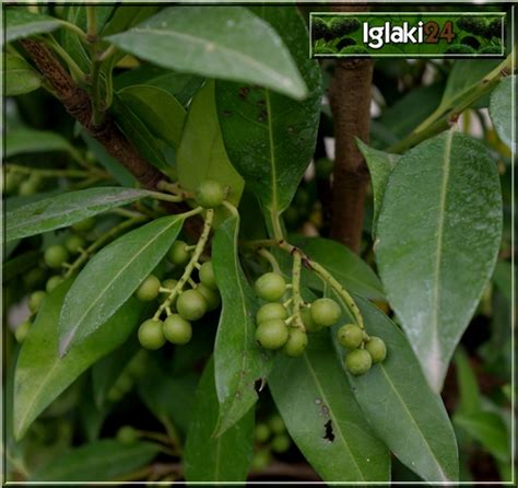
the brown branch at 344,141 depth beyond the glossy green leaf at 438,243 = 0.10 metres.
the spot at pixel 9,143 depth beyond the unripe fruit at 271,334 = 0.16 metres.
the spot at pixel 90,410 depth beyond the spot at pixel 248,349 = 0.20 metres.
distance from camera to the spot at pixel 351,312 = 0.31 metres.
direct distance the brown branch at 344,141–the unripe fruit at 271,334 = 0.10 metres.
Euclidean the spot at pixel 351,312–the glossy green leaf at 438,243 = 0.05 metres.
